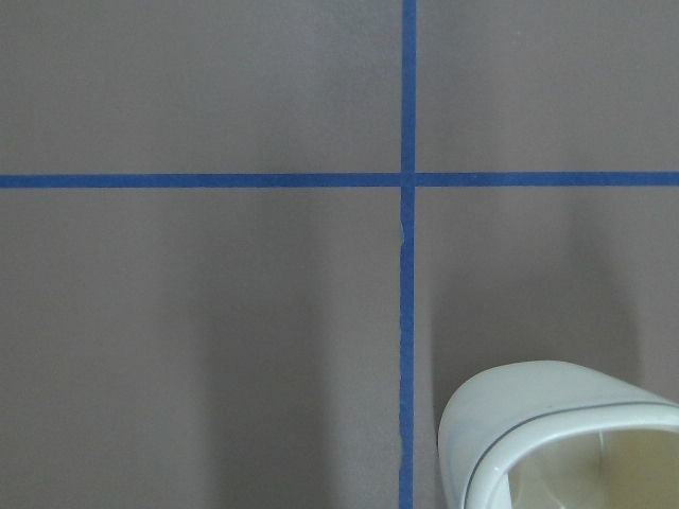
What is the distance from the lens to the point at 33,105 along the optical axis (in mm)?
370

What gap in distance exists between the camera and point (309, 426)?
357 millimetres

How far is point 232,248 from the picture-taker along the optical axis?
1.183ft

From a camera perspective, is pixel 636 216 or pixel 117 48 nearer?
pixel 636 216

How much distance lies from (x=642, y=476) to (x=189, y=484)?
30.7 centimetres

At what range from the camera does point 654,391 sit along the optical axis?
1.124 ft

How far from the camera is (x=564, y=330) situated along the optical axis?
1.135ft

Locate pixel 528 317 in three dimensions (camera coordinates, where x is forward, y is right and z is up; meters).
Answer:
(0.347, 0.133, -0.046)

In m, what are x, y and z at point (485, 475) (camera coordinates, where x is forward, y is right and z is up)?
(0.215, 0.063, -0.098)

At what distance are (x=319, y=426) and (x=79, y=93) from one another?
0.31 meters

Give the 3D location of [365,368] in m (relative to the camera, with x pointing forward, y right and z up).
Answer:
(0.354, 0.018, -0.084)

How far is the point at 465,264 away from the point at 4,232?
13.60 inches

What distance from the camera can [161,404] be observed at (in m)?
0.36

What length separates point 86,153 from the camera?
1.206 ft

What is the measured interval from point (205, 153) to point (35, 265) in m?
0.15

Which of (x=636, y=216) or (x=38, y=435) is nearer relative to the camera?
(x=636, y=216)

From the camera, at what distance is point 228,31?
361mm

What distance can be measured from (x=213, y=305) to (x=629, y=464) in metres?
0.30

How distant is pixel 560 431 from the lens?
0.21 m

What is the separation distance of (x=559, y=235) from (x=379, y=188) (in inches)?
5.18
